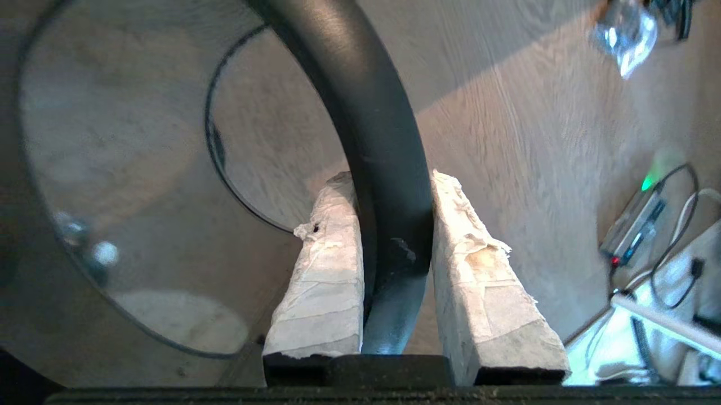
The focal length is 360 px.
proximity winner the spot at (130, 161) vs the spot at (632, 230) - the spot at (130, 161)
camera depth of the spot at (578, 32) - 852 millimetres
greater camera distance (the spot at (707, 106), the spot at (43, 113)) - the spot at (707, 106)
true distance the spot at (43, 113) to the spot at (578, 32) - 1118 millimetres
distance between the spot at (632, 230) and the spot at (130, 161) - 1227 millimetres
